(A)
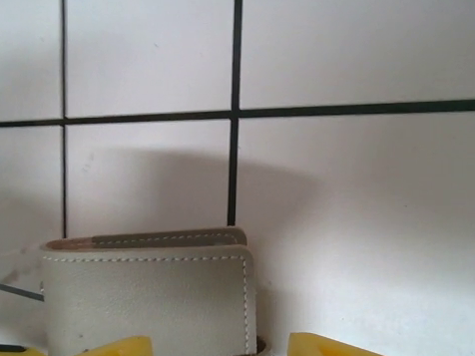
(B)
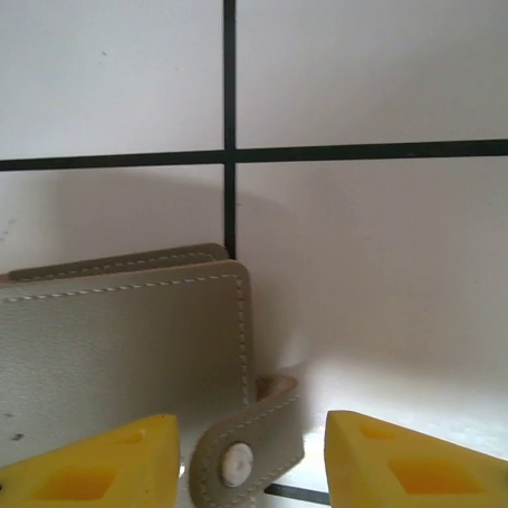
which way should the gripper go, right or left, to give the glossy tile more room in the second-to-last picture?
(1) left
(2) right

2

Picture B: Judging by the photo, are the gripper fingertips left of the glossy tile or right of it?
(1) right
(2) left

1

